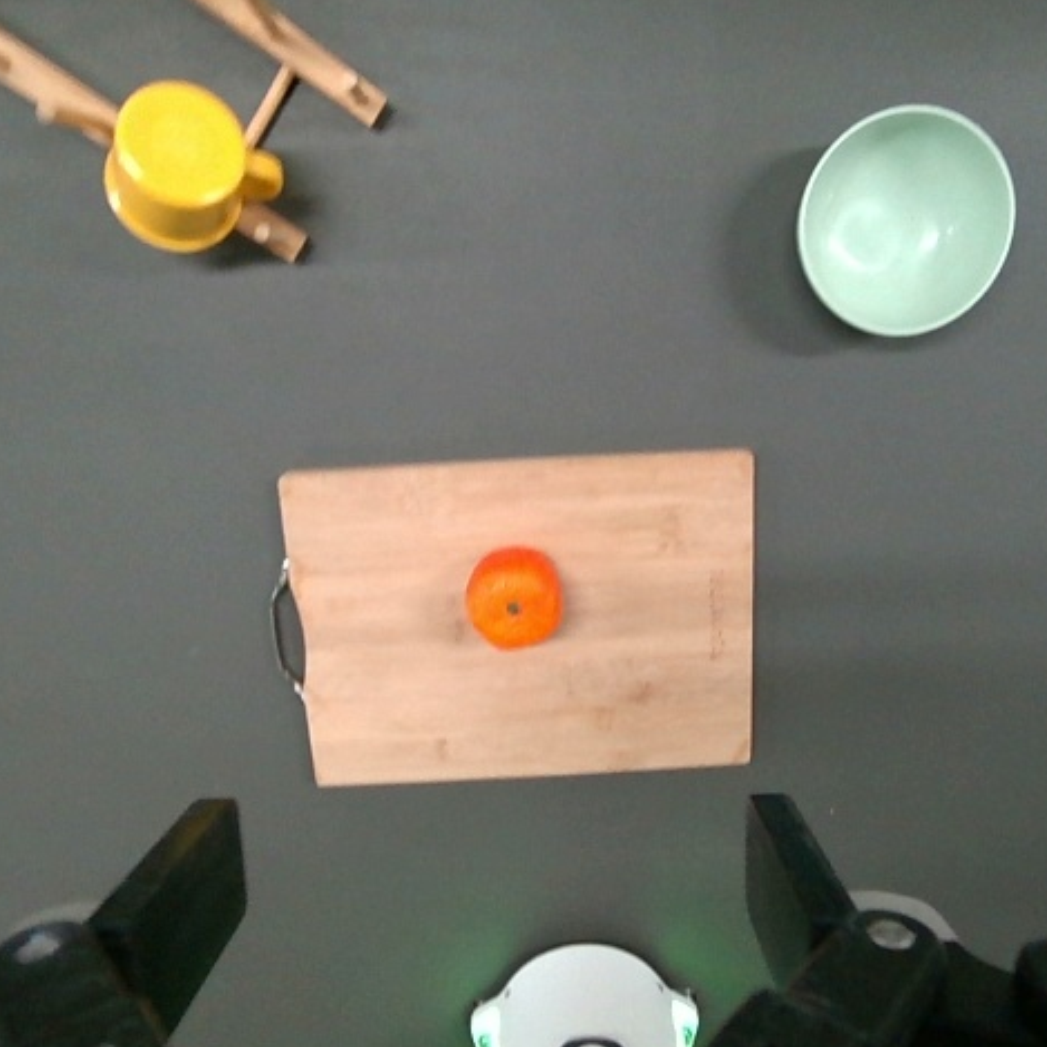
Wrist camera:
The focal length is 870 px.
Which side of the frame, right or left, holds the yellow cup?
Answer:
Left
Would making a life-size cutout of the yellow cup as large as the wooden cutting board at (641, 684) really is require scaling it up?
Answer:
Yes
Which item needs a wide doorway for the arm to carry it through, the wooden cutting board at (641, 684) or the yellow cup?
Answer:
The wooden cutting board
With columns numbered from the right edge, is the column shift that would bring the yellow cup to the centre negative or positive?
Answer:
Negative
